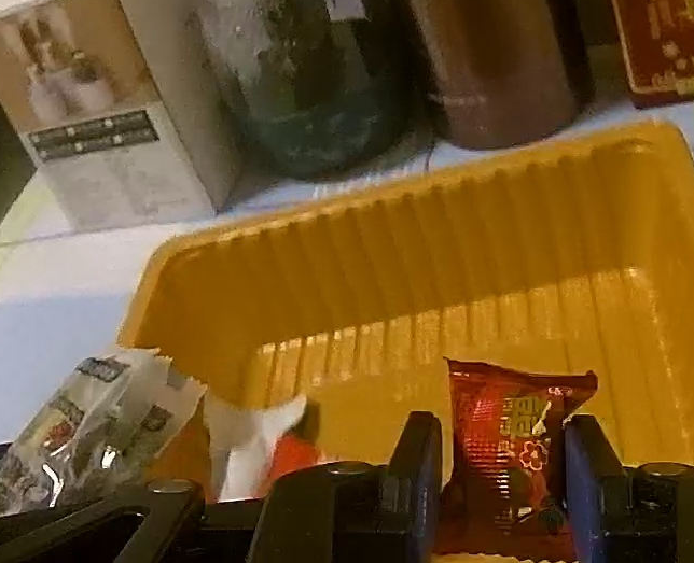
Tell me how far into the scene the spot at pixel (112, 227) sits, measured from the camera.
23.2 inches.
How far are the spot at pixel (235, 301) and the spot at pixel (69, 189) from each other?
8.7 inches.
How long would a straight line from the spot at pixel (112, 227) to the spot at pixel (339, 359) be?
10.3 inches.
